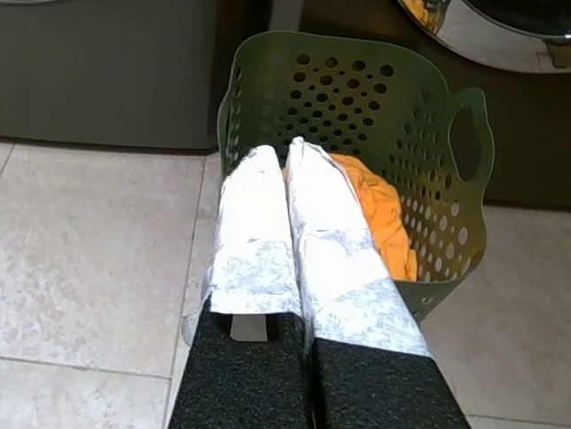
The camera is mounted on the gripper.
Prompt: Give the range difference of point x=531, y=159 relative to point x=312, y=42. Use inches. Roughly is fine. Write numbers in words.
Response: Eight inches

Prompt: Tell me if point x=98, y=105 is nearer to the camera than 70 inches.
Response: Yes

Prompt: Need depth of point x=95, y=314 from the camera. Use inches. Roughly is fine. Write numbers in words.
Response: Thirty-one inches

Prompt: Next, the distance between point x=197, y=72 and point x=531, y=159. Use inches. Roughly is fine. Write numbers in words.
Response: Twenty-two inches

Prompt: Relative to the camera, is point x=69, y=260 nearer than point x=180, y=148?
Response: Yes

Prompt: Let me know the depth of point x=197, y=72. Use inches. Roughly is fine. Write numbers in words.
Response: Thirty-four inches

Prompt: Length of the straight line joining point x=69, y=260 and point x=95, y=314? Use inches. Roughly is fine. Write numbers in words.
Response: Four inches

